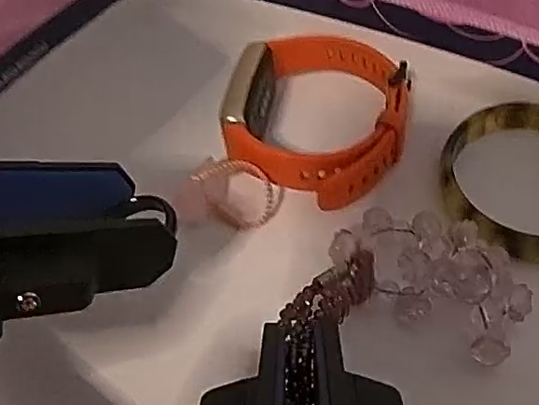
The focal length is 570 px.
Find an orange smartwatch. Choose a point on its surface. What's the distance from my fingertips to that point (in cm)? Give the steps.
Where the fingertips would meet: pixel (299, 357), depth ~ 12.9 cm
Orange smartwatch: pixel (339, 178), depth ~ 17.1 cm
Ahead = object depth - fingertip depth = 17.1 - 12.9 = 4.2 cm
Right of the fingertips ~ 1.3 cm
Down from the fingertips ~ -4.3 cm
Total distance = sqrt(ahead**2 + right**2 + down**2) = sqrt(4.2**2 + 1.3**2 + (-4.3)**2) = 6.1 cm
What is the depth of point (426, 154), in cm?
18.6
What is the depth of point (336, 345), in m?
0.108
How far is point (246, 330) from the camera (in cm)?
15.7
